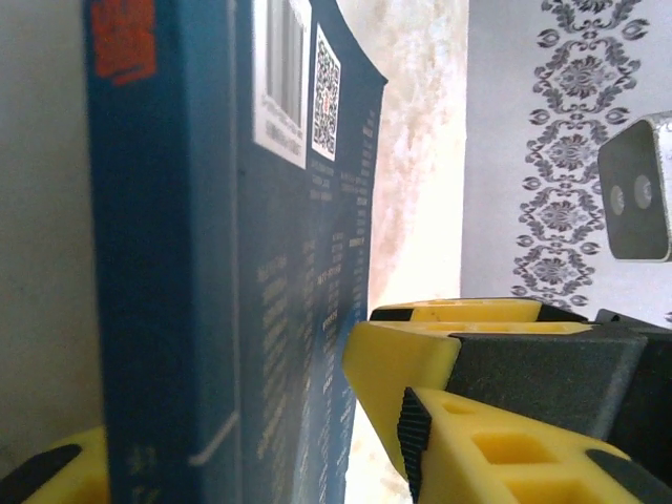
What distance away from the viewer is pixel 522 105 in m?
0.33

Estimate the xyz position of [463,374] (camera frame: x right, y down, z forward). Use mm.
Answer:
(30, 26, 92)

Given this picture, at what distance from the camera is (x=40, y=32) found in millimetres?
62

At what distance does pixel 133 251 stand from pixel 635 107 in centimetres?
37.1

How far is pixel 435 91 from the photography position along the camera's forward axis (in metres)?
0.23

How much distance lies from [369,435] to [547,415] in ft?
0.48

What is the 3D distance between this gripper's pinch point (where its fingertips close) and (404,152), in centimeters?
14.4

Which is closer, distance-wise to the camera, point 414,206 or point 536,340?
point 536,340

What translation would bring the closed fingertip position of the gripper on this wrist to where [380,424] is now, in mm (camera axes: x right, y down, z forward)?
(13, 10, 13)

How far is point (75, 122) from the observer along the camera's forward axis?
0.224 ft

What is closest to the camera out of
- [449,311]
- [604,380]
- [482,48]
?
[604,380]

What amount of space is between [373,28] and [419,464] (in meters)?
0.15

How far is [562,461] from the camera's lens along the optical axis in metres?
0.06

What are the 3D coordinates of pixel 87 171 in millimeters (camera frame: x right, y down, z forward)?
(-42, -15, 71)

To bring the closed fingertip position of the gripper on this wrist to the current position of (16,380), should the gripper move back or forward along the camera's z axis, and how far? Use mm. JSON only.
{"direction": "back", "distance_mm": 27}

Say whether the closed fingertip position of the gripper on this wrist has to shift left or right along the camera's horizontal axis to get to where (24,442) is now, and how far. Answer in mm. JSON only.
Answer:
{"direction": "left", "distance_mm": 52}

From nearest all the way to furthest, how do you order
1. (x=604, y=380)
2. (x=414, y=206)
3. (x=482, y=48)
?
(x=604, y=380) < (x=414, y=206) < (x=482, y=48)

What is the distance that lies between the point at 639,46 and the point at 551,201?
12.4cm

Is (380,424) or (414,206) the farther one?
(414,206)

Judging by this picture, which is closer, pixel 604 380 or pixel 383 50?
pixel 604 380

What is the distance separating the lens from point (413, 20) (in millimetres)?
189

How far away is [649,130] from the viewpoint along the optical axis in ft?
0.39

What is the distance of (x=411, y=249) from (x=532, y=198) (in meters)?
0.19

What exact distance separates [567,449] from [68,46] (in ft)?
0.33

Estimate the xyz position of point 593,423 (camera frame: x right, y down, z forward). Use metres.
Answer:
(0.054, 0.035, 0.084)

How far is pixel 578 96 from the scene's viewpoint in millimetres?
312

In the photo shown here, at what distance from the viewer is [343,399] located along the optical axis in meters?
0.14
